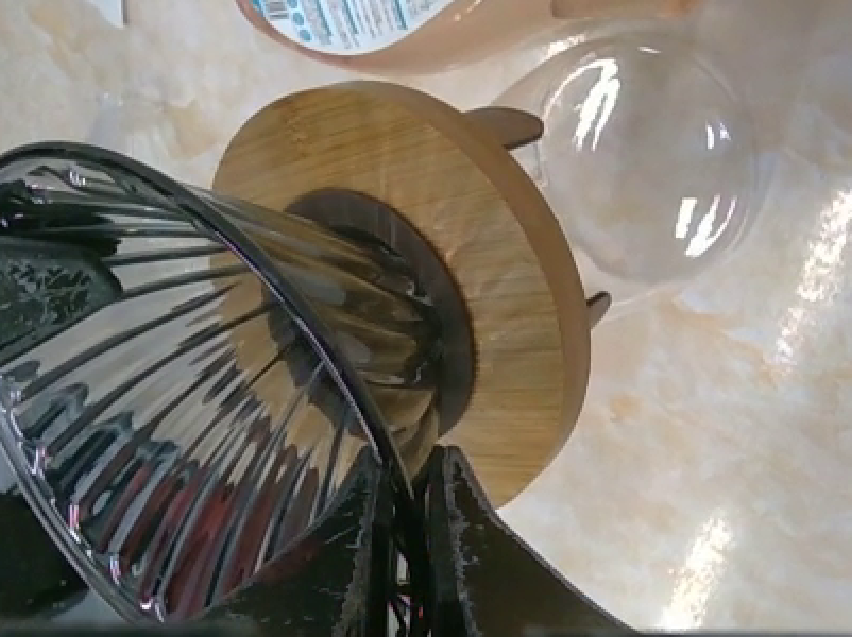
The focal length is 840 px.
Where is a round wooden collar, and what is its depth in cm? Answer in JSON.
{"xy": [389, 143], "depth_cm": 16.0}
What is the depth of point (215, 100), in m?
0.405
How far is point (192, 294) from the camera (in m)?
0.173
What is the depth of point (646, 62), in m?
0.269
